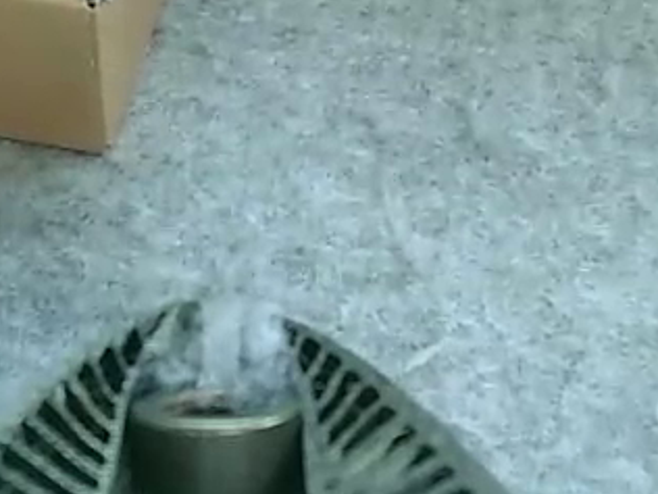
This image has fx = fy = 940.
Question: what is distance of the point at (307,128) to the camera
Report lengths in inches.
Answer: Its depth is about 9.7 inches.

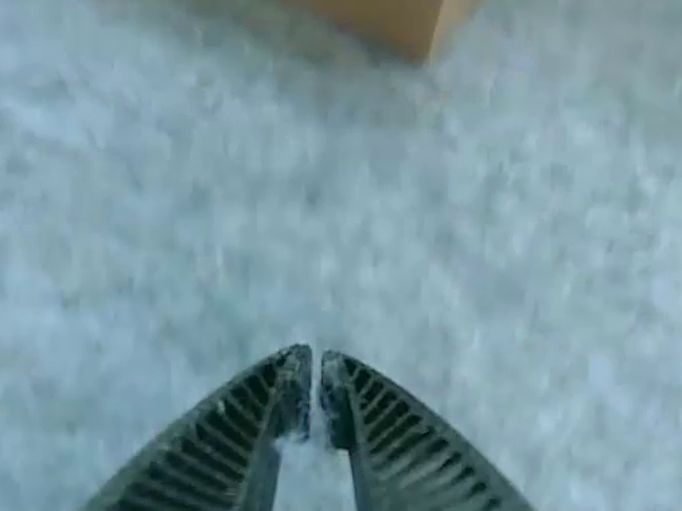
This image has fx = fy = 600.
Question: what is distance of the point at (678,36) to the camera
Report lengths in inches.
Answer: Its depth is about 8.7 inches.

